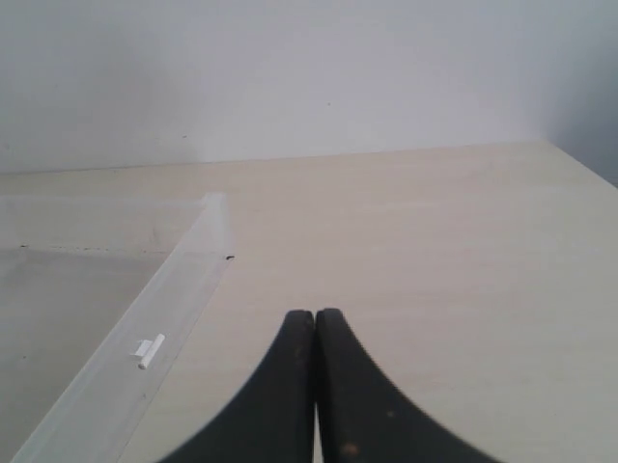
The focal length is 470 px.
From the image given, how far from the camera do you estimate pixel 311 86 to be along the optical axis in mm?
651

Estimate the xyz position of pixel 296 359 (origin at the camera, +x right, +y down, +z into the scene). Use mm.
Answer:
(-2, 28, 91)

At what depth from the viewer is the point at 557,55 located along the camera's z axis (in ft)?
2.118

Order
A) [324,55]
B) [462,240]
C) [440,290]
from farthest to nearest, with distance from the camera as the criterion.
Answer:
[324,55] > [462,240] > [440,290]

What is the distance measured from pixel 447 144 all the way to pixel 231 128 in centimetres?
32.2

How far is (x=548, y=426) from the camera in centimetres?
30.9

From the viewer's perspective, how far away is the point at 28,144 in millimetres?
678

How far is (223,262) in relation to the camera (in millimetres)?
483

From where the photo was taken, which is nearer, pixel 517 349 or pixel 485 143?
pixel 517 349

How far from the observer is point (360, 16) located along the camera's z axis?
0.602 metres

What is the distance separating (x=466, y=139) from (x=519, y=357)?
0.424 metres

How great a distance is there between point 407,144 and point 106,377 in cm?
53.8

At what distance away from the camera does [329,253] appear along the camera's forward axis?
1.606 ft

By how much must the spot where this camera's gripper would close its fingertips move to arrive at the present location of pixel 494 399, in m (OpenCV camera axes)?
(0.127, 0.095, 0.208)

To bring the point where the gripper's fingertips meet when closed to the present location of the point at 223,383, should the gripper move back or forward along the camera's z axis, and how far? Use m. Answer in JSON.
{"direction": "forward", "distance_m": 0.233}

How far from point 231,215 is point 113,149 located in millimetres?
243

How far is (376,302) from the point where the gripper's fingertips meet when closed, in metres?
0.309

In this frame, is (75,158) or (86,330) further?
(75,158)

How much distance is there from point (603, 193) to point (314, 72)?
387mm

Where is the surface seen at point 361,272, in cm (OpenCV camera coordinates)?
(5.2, 5.8, 45.9)

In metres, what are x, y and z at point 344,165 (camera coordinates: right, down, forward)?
(0.053, -0.068, 0.682)

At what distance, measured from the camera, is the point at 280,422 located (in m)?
0.071

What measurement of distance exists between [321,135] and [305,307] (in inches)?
13.38

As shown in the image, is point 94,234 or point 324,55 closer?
point 94,234

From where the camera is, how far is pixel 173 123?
0.672 m

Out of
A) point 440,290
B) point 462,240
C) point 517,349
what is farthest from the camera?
point 462,240

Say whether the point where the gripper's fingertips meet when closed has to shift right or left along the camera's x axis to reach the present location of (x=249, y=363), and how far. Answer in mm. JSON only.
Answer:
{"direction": "left", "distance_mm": 46}
